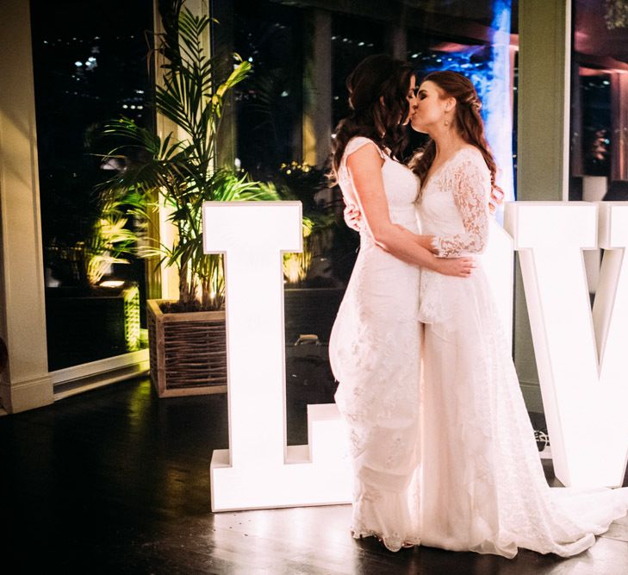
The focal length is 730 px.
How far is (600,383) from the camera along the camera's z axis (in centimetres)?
294

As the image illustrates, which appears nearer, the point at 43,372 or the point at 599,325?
the point at 599,325

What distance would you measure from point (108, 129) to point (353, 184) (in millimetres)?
3073

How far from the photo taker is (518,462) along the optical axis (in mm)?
2467

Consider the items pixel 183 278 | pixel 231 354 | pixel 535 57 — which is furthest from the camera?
pixel 183 278

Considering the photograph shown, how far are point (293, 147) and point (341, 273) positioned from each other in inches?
39.7

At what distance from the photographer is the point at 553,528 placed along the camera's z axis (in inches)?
97.1

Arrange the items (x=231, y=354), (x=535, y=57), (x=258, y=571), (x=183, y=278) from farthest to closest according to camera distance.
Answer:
(x=183, y=278) > (x=535, y=57) > (x=231, y=354) > (x=258, y=571)

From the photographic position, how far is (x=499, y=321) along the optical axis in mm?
2512

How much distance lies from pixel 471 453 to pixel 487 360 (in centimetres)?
31

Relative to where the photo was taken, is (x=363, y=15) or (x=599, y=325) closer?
(x=599, y=325)

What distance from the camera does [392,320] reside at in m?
2.46

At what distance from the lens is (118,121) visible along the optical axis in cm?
480

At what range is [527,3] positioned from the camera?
391 centimetres

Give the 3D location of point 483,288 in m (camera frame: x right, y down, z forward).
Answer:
(0.59, 0.00, 2.52)

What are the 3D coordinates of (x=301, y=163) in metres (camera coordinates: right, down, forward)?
(-0.09, -0.93, 5.44)

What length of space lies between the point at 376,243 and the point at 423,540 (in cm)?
102

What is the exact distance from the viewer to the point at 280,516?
8.95ft

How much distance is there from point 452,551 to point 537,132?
95.8 inches

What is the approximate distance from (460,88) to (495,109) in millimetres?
2017

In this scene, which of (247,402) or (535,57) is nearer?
(247,402)

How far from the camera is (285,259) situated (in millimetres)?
5473

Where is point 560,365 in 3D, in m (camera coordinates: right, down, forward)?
(0.98, 0.31, 2.91)
